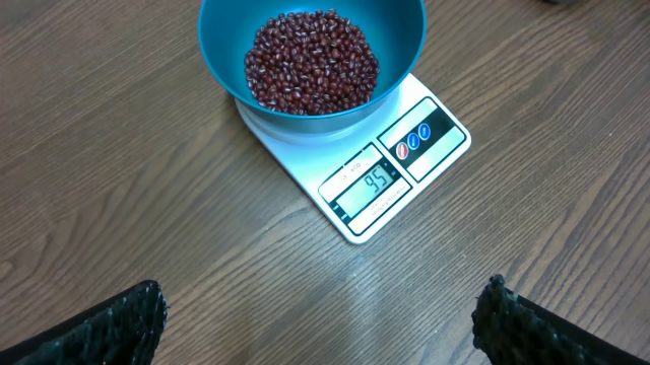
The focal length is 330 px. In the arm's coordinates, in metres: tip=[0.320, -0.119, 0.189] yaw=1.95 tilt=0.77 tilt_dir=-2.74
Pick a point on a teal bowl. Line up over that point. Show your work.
Teal bowl: pixel (389, 19)
Going straight down, the gripper lands at: (329, 294)
Error right in the image ≈ 0.051 m
Error up in the image ≈ 0.225 m
Image right, in the arm's axes = (cos(yaw), sin(yaw)) = (cos(1.95), sin(1.95)) = (-0.370, 0.929)
Image up, in the arm's axes = (-sin(yaw), cos(yaw)) = (-0.929, -0.370)
Move = error right × image right + error up × image up = 0.051 × (-0.370, 0.929) + 0.225 × (-0.929, -0.370) = (-0.228, -0.036) m
Target = tip + move = (0.320, -0.119) + (-0.228, -0.036) = (0.092, -0.155) m
Length of the move = √((-0.228)² + (-0.036)²) = 0.231 m
Lined up before moving (within 0.02 m)? 0.231 ≥ 0.02, so no
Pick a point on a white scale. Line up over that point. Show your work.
White scale: pixel (364, 166)
Going straight down, the gripper lands at: (329, 294)
Error right in the image ≈ 0.030 m
Error up in the image ≈ 0.108 m
Image right, in the arm's axes = (cos(yaw), sin(yaw)) = (cos(1.95), sin(1.95)) = (-0.370, 0.929)
Image up, in the arm's axes = (-sin(yaw), cos(yaw)) = (-0.929, -0.370)
Move = error right × image right + error up × image up = 0.030 × (-0.370, 0.929) + 0.108 × (-0.929, -0.370) = (-0.111, -0.012) m
Target = tip + move = (0.320, -0.119) + (-0.111, -0.012) = (0.209, -0.131) m
Length of the move = √((-0.111)² + (-0.012)²) = 0.112 m
Lined up before moving (within 0.02 m)? 0.112 ≥ 0.02, so no
